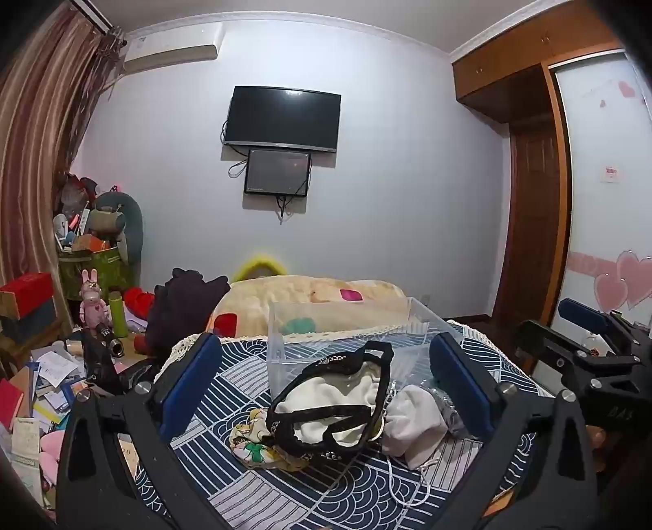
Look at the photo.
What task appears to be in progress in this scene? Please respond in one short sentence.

The robot appears to be sorting or packing small fabric bags on the table.

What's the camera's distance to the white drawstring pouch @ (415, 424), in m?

0.19 metres.

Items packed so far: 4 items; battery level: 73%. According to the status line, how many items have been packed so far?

4 items

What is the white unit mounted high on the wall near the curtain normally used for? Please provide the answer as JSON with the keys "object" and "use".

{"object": "air conditioner", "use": "cooling or heating the air in a room"}

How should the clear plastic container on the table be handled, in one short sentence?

Grip it gently by its rim and keep it level so that the thin plastic does not bend or crack.

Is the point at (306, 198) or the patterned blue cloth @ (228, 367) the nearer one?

The patterned blue cloth @ (228, 367).

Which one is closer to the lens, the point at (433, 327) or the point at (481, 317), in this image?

The point at (433, 327).

